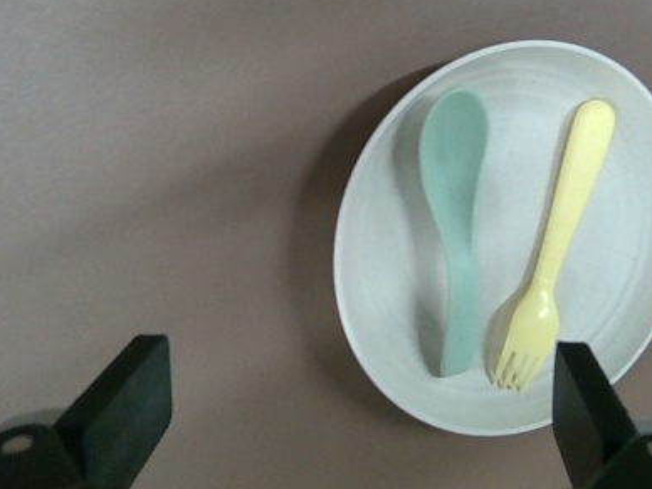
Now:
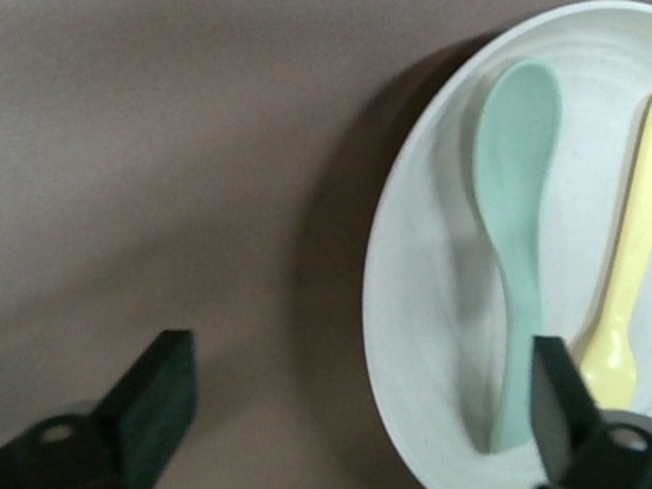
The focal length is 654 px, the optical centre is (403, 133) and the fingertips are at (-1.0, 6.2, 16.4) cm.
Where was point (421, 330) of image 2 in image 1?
[383, 282]
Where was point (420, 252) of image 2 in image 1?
[382, 225]
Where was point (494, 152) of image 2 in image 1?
[436, 154]
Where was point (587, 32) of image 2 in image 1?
[517, 62]
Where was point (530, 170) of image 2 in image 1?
[466, 168]
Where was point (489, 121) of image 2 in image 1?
[430, 132]
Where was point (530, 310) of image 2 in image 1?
[465, 273]
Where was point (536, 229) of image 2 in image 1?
[471, 214]
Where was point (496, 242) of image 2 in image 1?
[439, 223]
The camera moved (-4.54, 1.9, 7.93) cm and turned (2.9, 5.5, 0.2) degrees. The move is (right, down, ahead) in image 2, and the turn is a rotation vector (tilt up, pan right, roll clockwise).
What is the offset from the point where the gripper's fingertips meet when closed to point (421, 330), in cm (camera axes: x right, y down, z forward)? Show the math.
In image 1: (383, 282)
Lens distortion: small
Without the rotation = (383, 282) rotated by (-2.9, -5.5, -0.2) degrees = (320, 319)
Disparity in x = 320 − 421 = -101 px
Pixels from centre = 320 − 403 = -83 px
Depth = (focal length × move right − pixels from centre × move ahead) ÷ disparity = (654 × (-4.54) − (-83) × 7.93) ÷ (-101) = (-2969.16 − (-658.19)) ÷ (-101) = -2310.97 ÷ (-101) = 22.9 cm
Right of the camera = (x − centre x) × depth ÷ focal length = (421 − 403) × 22.9 ÷ 654 = 0.6 cm
Down from the camera = (y − centre y) × depth ÷ focal length = (330 − 133) × 22.9 ÷ 654 = 6.9 cm
Offset = (right, down, depth) − fingertips = (0.6, 6.9, 22.9) − (-1.0, 6.2, 16.4) = (1.6, 0.7, 6.5) cm
If I closed now, would that point be between the fingertips? no
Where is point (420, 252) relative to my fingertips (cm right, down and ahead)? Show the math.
In image 1: (382, 225)
Lens distortion: small
Without the rotation = (382, 225) rotated by (-2.9, -5.5, -0.2) degrees = (319, 260)
Disparity in x = 319 − 420 = -101 px
Pixels from centre = 319 − 403 = -84 px
Depth = (focal length × move right − pixels from centre × move ahead) ÷ disparity = (654 × (-4.54) − (-84) × 7.93) ÷ (-101) = (-2969.16 − (-666.12)) ÷ (-101) = -2303.04 ÷ (-101) = 22.8 cm
Right of the camera = (x − centre x) × depth ÷ focal length = (420 − 403) × 22.8 ÷ 654 = 0.6 cm
Down from the camera = (y − centre y) × depth ÷ focal length = (252 − 133) × 22.8 ÷ 654 = 4.1 cm
Offset = (right, down, depth) − fingertips = (0.6, 4.1, 22.8) − (-1.0, 6.2, 16.4) = (1.6, -2.1, 6.4) cm
If I closed now, would that point be between the fingertips? no
